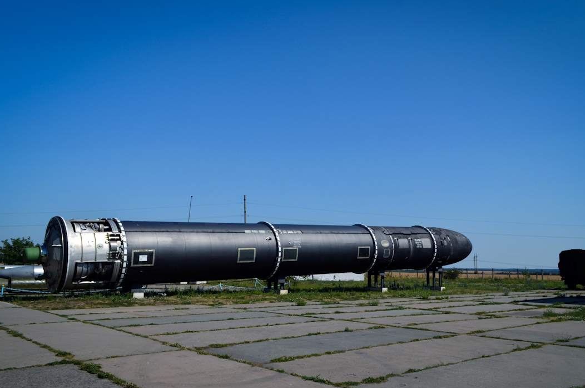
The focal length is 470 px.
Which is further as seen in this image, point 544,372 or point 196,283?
point 196,283

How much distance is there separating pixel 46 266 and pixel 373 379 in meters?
18.0

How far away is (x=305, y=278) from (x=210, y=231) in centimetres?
2725

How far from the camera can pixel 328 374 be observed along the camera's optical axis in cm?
724

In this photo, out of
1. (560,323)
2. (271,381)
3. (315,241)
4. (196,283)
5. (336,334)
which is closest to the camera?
(271,381)

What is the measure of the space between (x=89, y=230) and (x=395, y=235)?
1781 centimetres

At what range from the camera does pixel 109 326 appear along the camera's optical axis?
40.8 feet

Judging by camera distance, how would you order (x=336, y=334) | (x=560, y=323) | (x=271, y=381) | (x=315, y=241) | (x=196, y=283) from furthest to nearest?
(x=196, y=283)
(x=315, y=241)
(x=560, y=323)
(x=336, y=334)
(x=271, y=381)

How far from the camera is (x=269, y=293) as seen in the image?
82.5 feet

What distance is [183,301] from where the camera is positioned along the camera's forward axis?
19913mm

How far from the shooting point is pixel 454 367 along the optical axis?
7.73 metres

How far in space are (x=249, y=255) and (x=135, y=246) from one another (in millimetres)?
5526

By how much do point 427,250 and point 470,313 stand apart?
1386 centimetres

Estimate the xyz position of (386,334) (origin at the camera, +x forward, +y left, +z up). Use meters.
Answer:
(11.25, -2.27, -3.40)

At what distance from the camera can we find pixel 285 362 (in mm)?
8085

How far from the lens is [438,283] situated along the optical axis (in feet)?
102

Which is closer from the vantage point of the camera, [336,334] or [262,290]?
[336,334]

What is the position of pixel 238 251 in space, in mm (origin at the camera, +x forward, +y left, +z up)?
(22748, 2591, -2789)

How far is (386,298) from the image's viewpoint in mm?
23280

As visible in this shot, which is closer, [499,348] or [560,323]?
[499,348]

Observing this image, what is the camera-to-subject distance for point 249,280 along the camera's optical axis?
40.7m

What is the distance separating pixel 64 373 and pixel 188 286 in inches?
997

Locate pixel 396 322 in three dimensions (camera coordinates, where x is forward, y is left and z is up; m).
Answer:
(13.77, -3.07, -3.79)
